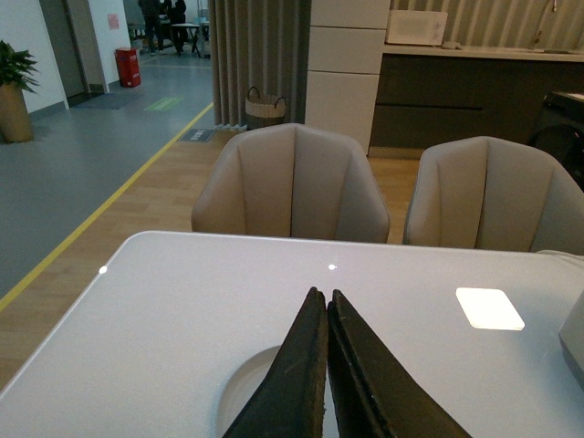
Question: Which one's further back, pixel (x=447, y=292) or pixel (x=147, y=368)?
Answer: Pixel (x=447, y=292)

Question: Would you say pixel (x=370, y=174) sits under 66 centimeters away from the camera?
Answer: No

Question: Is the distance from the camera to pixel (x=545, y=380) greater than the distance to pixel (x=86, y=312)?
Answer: No

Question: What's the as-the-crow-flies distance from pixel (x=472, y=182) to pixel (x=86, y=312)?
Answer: About 89.5 centimeters

